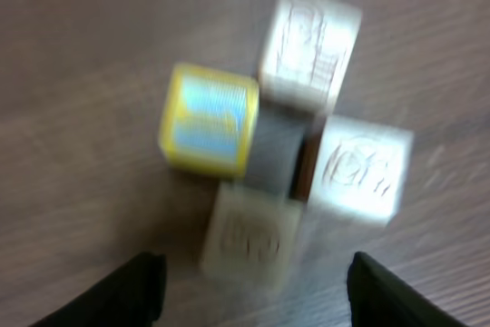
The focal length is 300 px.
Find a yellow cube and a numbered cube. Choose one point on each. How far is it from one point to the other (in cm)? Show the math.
Yellow cube: at (210, 117), depth ≈ 10.3 cm
Numbered cube: at (316, 24), depth ≈ 10.3 cm
Gap in the image plane ≈ 5.0 cm
Depth gap = 10.3 − 10.3 = 0.0 cm
Distance = √(gap in the image plane² + depth gap²) = √(5.0² + 0.0²) = 5.0 cm
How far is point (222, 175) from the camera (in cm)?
12.4
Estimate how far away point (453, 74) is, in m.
0.133
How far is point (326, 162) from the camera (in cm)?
10.3
